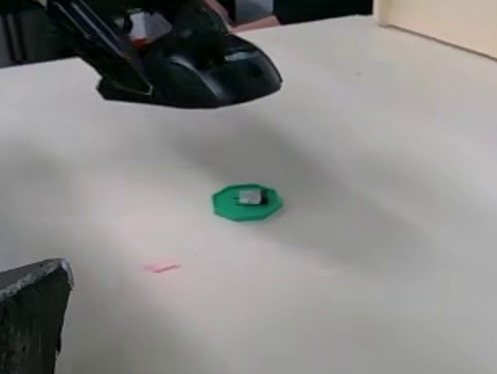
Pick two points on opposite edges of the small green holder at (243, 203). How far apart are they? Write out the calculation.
Physical size ≈ 4.6 cm
Edges: (214, 203), (282, 203)
Size in pixels = 282 - 214 = 68 px
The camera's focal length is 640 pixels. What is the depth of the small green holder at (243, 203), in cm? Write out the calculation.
Distance = focal length · physical size / size in pixels = 640 · 4.6 / 68 = 43.3 cm
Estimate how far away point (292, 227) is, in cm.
40.1
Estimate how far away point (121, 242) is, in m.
0.40
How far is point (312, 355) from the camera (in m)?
0.29
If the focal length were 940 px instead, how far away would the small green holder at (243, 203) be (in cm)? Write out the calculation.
Distance = focal length · physical size / size in pixels = 940 · 4.6 / 68 = 63.6 cm
